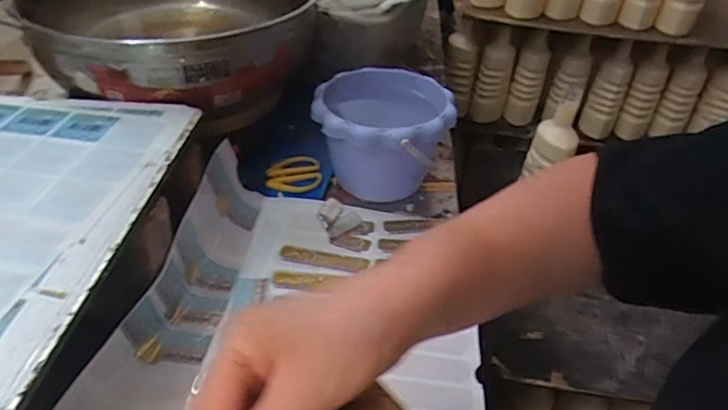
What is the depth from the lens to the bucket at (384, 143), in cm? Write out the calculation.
Opposite edges: (310, 115), (457, 115)
Real size across the view ≈ 17.4 cm
Size in pixels = 457 - 310 = 147 px
Focal length ≈ 550 px
Distance = focal length · real size / size in pixels = 550 · 17.4 / 147 = 65.1 cm
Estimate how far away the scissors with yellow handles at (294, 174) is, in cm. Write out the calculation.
Opposite edges: (265, 176), (323, 176)
Real size across the view ≈ 6.8 cm
Size in pixels = 323 - 265 = 58 px
Distance = focal length · real size / size in pixels = 550 · 6.8 / 58 = 64.5 cm
